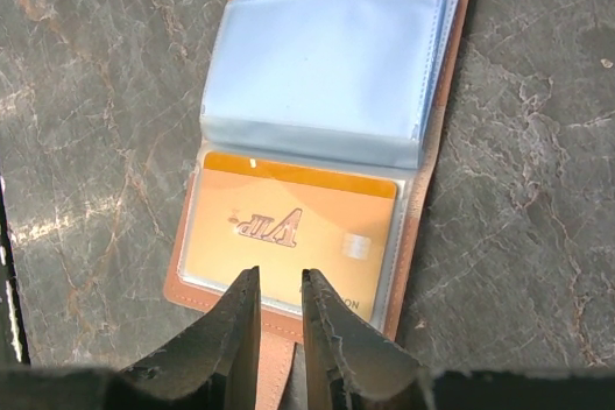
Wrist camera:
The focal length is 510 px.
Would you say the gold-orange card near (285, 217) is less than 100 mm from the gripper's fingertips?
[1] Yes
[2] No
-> 1
